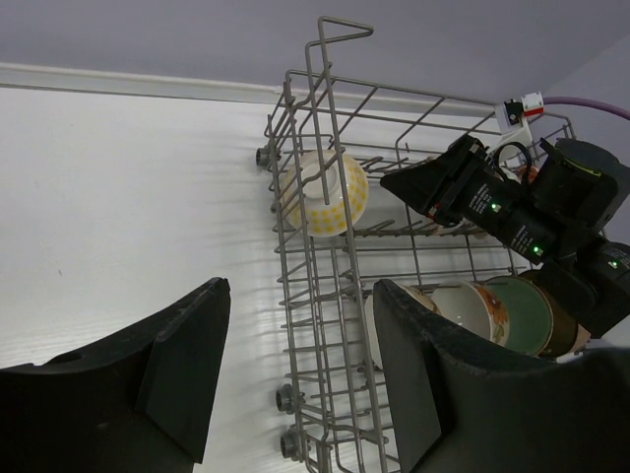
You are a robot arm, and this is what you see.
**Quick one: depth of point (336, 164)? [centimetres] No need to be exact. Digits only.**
46

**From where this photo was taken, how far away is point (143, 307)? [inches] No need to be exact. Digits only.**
18

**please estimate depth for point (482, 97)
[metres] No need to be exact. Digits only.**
0.76

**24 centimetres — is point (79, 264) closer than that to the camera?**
No.

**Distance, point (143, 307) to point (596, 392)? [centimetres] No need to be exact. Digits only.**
49

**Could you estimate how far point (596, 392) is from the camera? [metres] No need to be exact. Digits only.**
0.03

